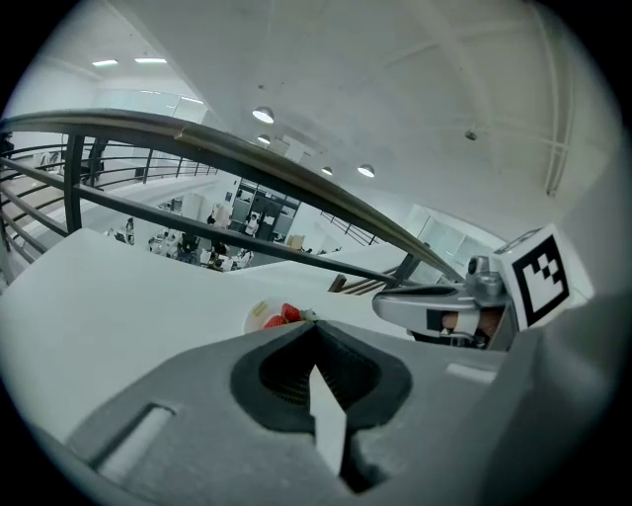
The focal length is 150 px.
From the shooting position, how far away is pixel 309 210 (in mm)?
8038

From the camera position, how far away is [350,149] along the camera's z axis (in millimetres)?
5117

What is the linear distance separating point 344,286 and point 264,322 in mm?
2942

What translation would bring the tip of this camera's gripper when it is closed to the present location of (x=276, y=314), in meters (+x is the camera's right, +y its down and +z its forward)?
(-0.074, 0.052, 0.118)

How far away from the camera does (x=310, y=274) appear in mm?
2565

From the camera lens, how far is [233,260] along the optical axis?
4.59m

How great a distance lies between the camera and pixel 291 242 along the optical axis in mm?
8079

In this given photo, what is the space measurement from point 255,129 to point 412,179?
6208 millimetres

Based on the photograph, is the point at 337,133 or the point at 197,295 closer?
the point at 197,295

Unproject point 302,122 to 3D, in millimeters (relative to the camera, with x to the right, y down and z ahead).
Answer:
(-493, -4628, 4434)

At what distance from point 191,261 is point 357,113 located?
682.3 centimetres

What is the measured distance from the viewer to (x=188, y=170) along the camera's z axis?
343.7 cm

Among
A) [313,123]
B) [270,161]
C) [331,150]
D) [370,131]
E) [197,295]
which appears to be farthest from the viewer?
[331,150]

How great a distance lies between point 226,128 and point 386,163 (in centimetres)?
617.8

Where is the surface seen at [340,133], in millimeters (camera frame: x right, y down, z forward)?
(829, -4040, 4415)

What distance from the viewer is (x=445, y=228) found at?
4.28 m

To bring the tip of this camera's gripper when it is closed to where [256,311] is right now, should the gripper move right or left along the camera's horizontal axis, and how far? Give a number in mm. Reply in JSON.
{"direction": "left", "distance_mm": 108}

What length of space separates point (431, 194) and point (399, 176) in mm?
1324

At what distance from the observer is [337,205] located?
406mm

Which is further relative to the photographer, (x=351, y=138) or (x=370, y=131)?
(x=351, y=138)

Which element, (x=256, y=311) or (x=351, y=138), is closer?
(x=256, y=311)

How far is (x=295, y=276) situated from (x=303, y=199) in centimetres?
215.9

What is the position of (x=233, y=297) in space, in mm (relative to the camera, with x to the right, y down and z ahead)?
(-149, 86, 243)

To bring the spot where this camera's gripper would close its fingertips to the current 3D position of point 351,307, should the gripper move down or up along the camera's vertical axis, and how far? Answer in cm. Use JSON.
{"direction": "down", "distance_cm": 10.6}

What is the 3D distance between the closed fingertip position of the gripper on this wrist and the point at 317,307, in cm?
23.0

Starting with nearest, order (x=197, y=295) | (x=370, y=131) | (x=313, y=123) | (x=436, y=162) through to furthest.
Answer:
1. (x=197, y=295)
2. (x=436, y=162)
3. (x=370, y=131)
4. (x=313, y=123)

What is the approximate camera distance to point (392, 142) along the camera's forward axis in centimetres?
361.7
